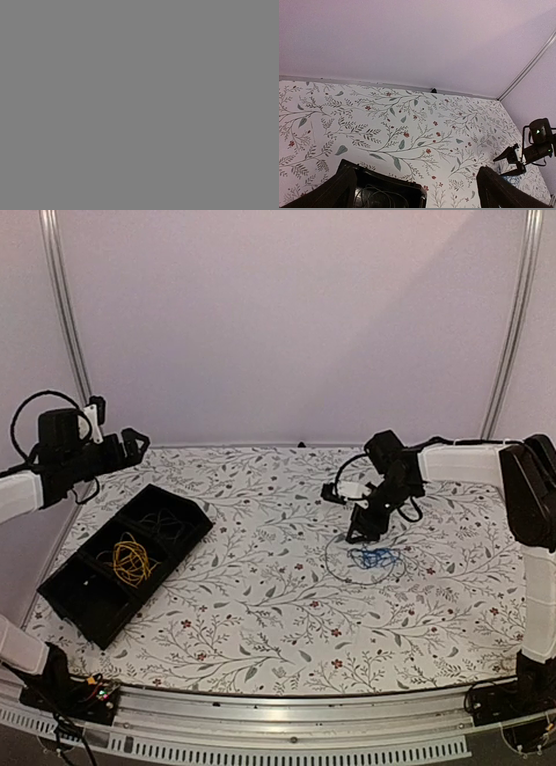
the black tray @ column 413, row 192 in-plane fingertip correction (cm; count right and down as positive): (-0.5, +17.2)
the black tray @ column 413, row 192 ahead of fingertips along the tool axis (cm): 8.4
